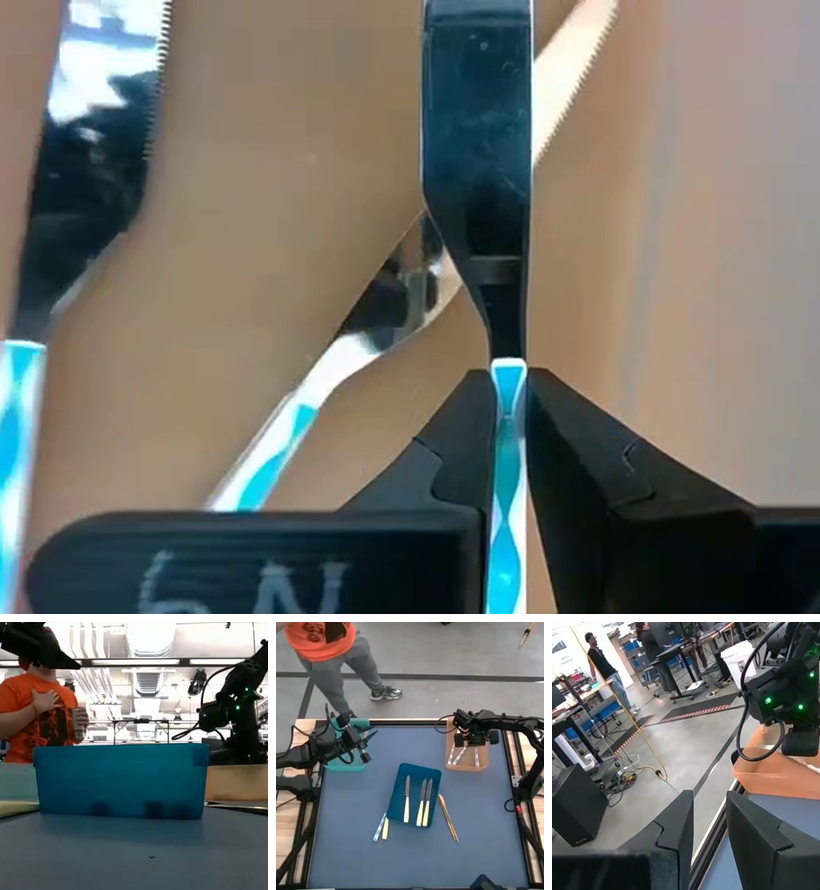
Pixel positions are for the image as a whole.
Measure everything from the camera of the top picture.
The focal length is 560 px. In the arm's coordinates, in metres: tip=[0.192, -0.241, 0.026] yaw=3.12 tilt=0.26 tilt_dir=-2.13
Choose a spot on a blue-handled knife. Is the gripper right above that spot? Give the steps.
Blue-handled knife: pixel (479, 126)
Where the gripper would land: (486, 350)
Gap right in the picture ~ -0.010 m
Gap up in the picture ~ 0.050 m
Picture right, in the arm's axes = (cos(yaw), sin(yaw)) = (cos(3.12), sin(3.12)) = (-1.000, 0.022)
Picture up, in the arm's axes = (-sin(yaw), cos(yaw)) = (-0.022, -1.000)
Move = gap right * picture right + gap up * picture up = -0.010 * (-1.000, 0.022) + 0.050 * (-0.022, -1.000) = (0.009, -0.050) m
Target = tip + move = (0.192, -0.241) + (0.009, -0.050) = (0.201, -0.291) m
Distance to move = sqrt(0.009**2 + (-0.050)**2) = 0.051 m
Lined up (within 0.02 m)? 0.051 >= 0.02, so no
